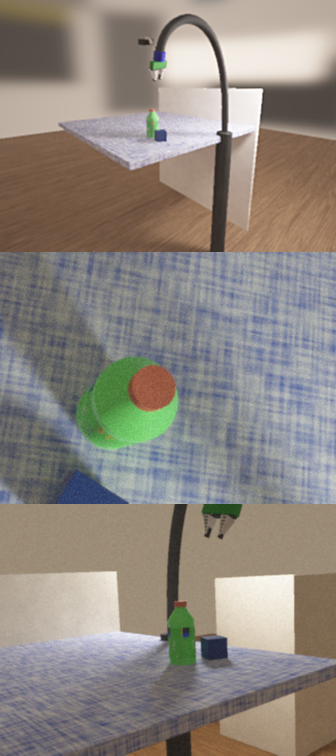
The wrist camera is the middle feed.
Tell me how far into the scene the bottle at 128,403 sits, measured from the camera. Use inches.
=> 13.0 inches
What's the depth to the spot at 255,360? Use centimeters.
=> 51.9 centimeters
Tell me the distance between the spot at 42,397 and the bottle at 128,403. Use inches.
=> 5.6 inches
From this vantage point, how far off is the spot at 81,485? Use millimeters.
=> 383 millimeters
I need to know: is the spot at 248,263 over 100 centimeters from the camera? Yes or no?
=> No
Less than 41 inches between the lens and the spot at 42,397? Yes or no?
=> Yes
